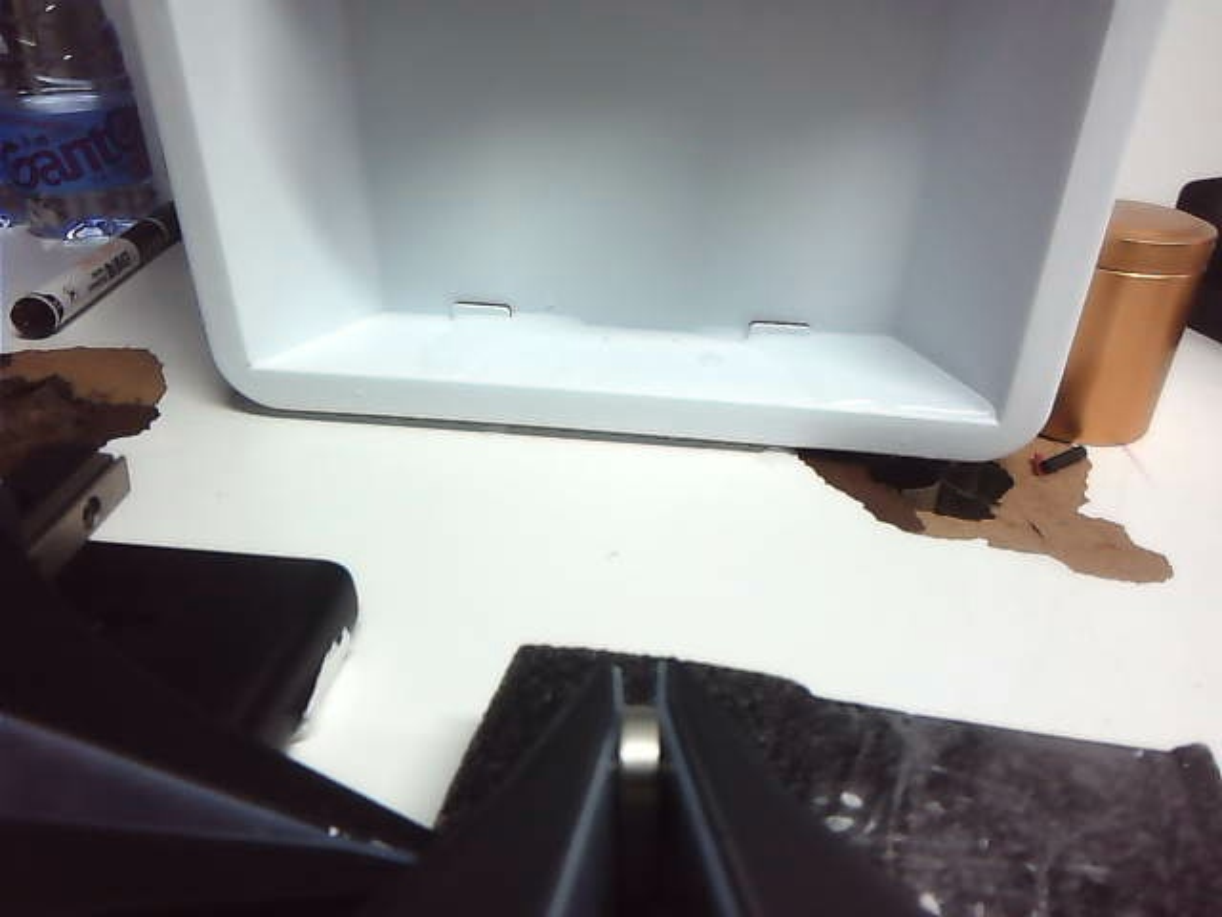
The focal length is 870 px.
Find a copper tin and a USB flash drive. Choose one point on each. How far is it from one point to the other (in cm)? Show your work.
Copper tin: pixel (1127, 323), depth ≈ 24.0 cm
USB flash drive: pixel (636, 746), depth ≈ 8.3 cm
Offset in the image plane ≈ 15.2 cm
Depth offset = 24.0 - 8.3 = 15.7 cm
Straight-line distance = sqrt(offset in the image plane^2 + depth offset^2) = sqrt(15.2^2 + 15.7^2) = 21.9 cm
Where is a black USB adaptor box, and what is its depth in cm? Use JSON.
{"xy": [210, 621], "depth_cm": 16.8}
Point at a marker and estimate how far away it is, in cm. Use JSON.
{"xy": [86, 279], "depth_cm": 36.4}
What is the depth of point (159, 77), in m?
0.22
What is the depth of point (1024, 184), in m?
0.21
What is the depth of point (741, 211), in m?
0.26
